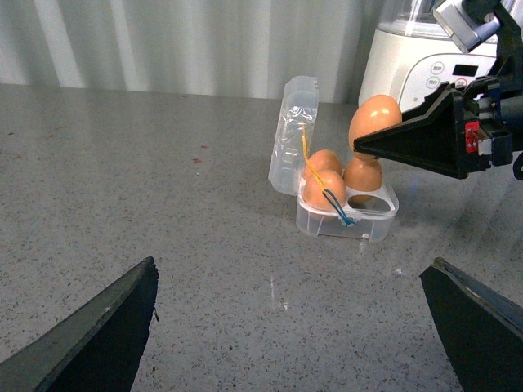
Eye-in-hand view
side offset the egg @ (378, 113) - Right: 9.1 cm.
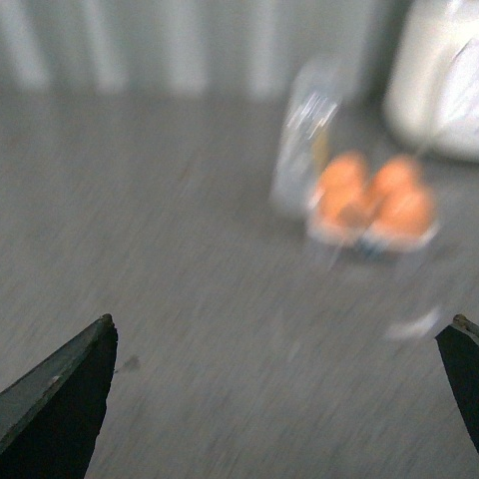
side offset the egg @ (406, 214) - Right: 11.4 cm.
